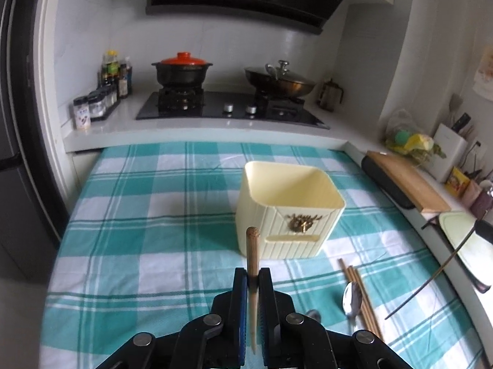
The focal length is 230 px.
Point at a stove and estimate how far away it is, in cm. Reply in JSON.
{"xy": [230, 107], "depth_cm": 75.5}
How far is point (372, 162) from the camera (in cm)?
68.7
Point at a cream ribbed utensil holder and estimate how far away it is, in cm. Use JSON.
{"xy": [289, 209], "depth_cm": 32.1}
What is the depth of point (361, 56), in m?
0.858
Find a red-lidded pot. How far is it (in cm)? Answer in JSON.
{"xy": [182, 67], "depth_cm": 68.2}
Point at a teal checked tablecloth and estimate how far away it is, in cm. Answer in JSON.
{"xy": [134, 231], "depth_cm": 39.6}
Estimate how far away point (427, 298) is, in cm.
37.5
